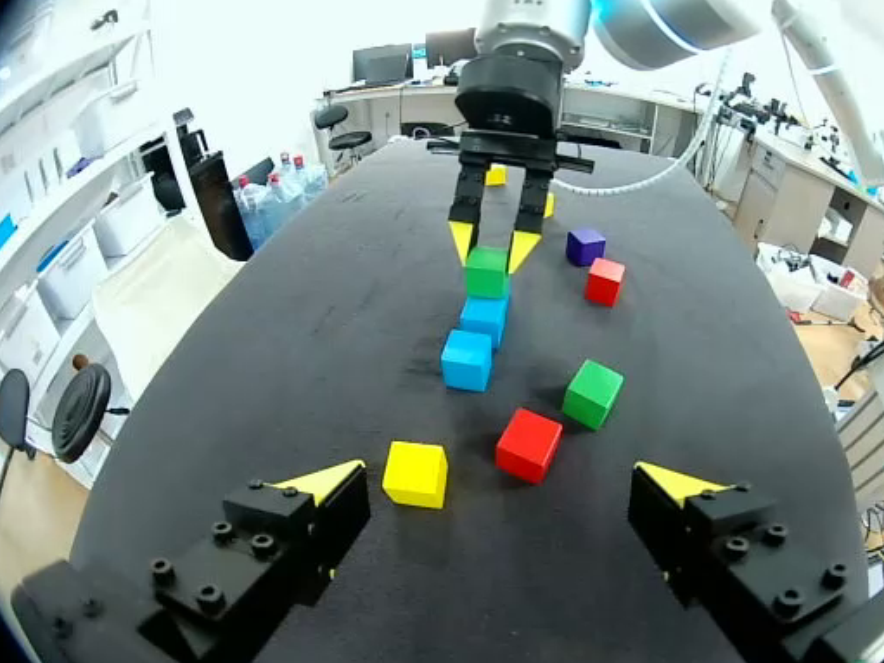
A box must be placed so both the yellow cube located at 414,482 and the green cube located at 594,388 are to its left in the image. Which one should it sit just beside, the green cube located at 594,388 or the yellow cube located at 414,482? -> the green cube
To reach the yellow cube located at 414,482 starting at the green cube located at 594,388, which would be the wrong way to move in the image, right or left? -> right
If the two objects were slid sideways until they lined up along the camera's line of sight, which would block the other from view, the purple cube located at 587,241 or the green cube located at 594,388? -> the green cube
